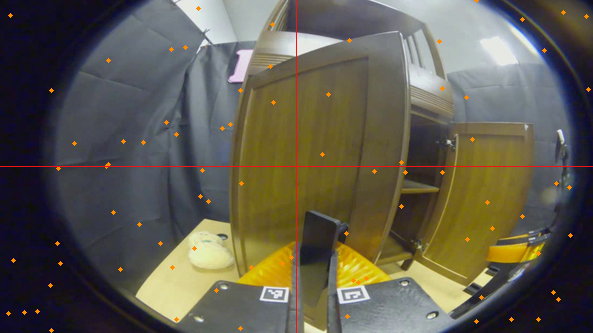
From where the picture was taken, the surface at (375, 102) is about 0.105 metres away.
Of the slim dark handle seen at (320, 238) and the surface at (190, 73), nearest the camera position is the slim dark handle seen at (320, 238).
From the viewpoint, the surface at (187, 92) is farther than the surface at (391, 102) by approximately 0.740 metres.
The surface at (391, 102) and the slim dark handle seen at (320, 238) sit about 0.118 metres from each other.
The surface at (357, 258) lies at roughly 0.099 metres from the camera.
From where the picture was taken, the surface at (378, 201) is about 0.107 metres away.
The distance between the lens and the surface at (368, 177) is 0.112 metres.
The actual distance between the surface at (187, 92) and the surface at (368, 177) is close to 1.158 metres.
